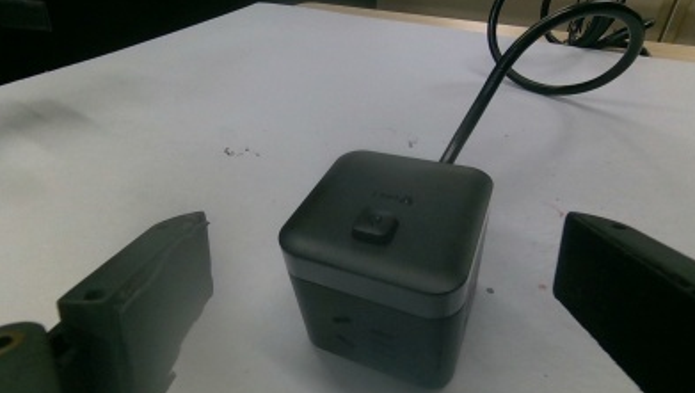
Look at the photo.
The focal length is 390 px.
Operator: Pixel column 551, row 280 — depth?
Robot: Its depth is about 16.5 cm.
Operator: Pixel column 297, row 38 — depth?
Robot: Its depth is about 46.2 cm.
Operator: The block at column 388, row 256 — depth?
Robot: Its depth is about 10.9 cm.
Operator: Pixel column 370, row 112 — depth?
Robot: Its depth is about 29.7 cm.
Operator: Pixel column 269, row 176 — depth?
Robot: Its depth is about 24.5 cm.
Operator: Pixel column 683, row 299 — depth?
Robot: Its depth is about 6.2 cm.
